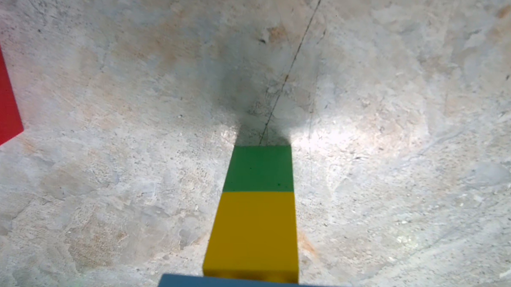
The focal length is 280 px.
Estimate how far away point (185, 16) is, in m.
0.125
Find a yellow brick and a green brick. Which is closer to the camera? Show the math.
Yellow brick: pixel (253, 238), depth ≈ 10.0 cm
Green brick: pixel (259, 171), depth ≈ 13.3 cm
Compare the depths: 10.0 < 13.3
Answer: yellow brick
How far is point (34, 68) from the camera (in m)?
0.141
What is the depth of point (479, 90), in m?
0.132
